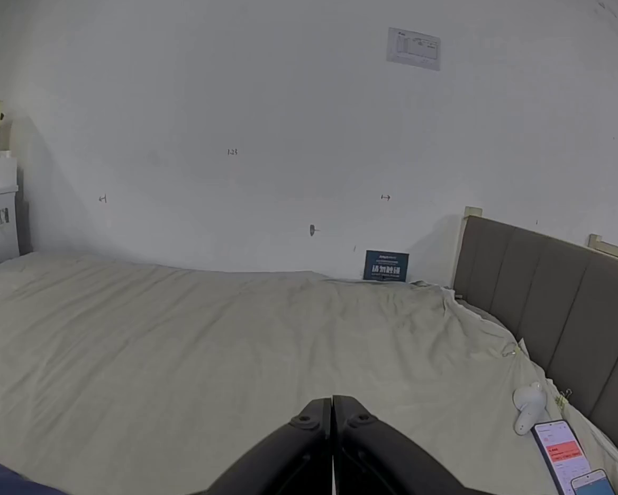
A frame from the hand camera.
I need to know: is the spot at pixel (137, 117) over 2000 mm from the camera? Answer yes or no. no
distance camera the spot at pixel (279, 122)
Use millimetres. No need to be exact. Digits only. 1094
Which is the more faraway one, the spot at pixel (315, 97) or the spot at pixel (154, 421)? spot at pixel (315, 97)
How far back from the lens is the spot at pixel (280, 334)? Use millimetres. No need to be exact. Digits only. 676
